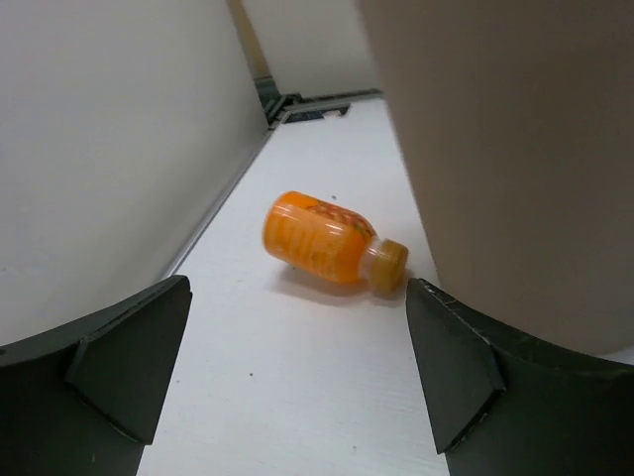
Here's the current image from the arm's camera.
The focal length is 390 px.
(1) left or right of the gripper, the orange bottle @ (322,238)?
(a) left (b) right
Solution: b
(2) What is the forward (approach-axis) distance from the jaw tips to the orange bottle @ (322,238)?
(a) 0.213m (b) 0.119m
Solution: b
